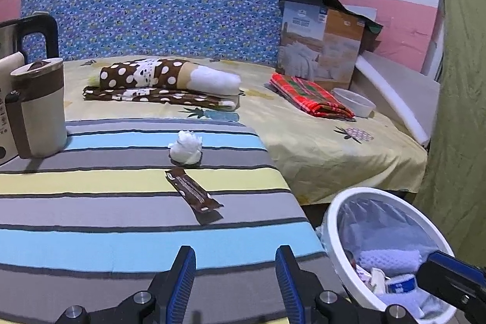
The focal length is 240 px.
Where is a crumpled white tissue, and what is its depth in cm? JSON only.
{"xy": [185, 147], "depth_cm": 29.1}
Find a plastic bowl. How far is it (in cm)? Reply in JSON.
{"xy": [354, 102], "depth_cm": 98.5}
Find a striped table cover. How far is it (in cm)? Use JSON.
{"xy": [45, 228], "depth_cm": 18.5}
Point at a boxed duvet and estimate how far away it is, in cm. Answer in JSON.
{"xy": [317, 42], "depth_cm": 97.4}
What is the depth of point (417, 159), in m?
0.75
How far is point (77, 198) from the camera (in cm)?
22.7
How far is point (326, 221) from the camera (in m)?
0.27
